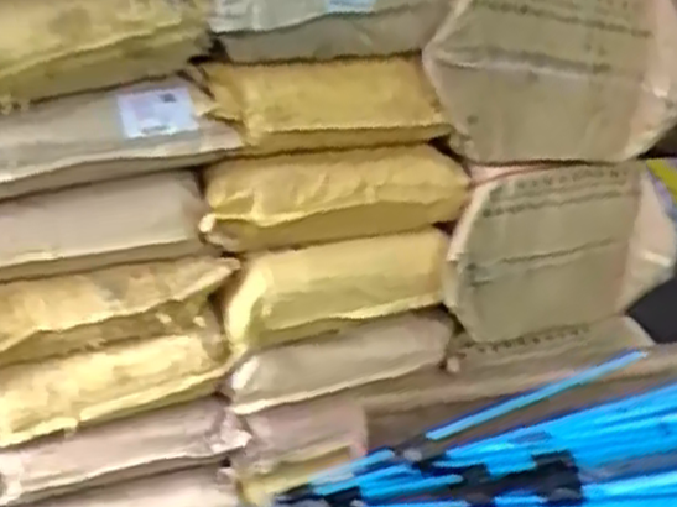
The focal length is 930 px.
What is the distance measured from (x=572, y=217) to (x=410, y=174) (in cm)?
29.1

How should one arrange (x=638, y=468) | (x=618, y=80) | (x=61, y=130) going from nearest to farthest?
(x=638, y=468), (x=61, y=130), (x=618, y=80)

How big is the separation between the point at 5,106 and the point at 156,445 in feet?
1.867

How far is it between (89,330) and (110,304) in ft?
0.169

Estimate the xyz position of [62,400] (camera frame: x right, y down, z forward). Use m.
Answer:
(-0.415, 0.221, 1.399)

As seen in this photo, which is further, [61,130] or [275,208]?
[275,208]

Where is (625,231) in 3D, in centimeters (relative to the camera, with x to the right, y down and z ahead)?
(50.7, -3.8, 164.2)

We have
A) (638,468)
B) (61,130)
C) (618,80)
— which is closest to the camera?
(638,468)

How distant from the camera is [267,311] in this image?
1438 mm

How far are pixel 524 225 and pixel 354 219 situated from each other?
0.929 ft

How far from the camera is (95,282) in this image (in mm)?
1355

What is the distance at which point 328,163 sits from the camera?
4.750 ft

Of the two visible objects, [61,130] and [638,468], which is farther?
[61,130]

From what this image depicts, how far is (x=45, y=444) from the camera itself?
1.404 meters

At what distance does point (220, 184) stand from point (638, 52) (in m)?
0.688

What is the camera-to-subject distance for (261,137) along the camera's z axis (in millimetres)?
1388

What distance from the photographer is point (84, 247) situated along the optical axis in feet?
4.310

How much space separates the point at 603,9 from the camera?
146.9 cm

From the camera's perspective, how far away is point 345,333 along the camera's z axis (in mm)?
1515

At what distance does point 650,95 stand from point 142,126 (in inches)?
30.72

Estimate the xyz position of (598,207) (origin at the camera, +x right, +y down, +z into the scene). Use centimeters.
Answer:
(43.8, -7.8, 156.6)

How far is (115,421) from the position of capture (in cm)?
143.7
